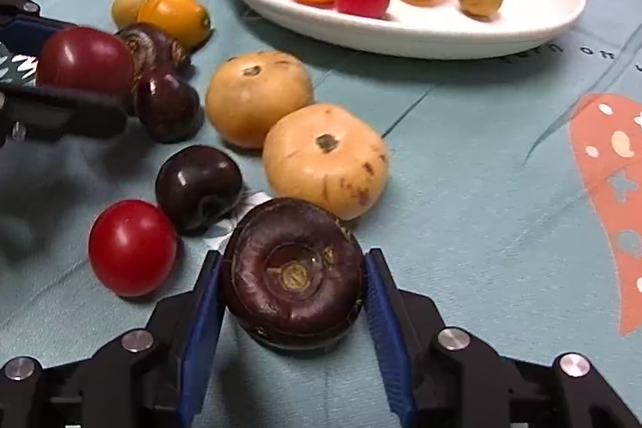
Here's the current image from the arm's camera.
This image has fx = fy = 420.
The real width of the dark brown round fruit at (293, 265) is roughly 1.6 inches.
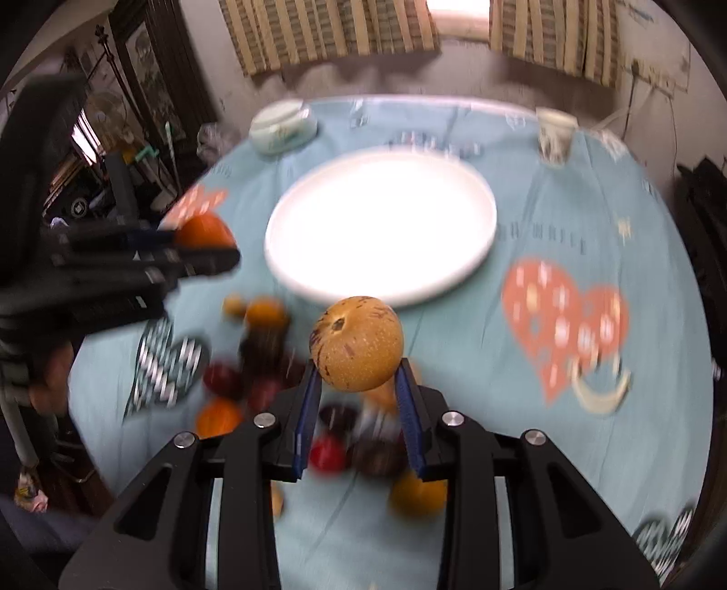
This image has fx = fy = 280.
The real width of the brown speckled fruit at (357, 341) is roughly 1.5 inches.
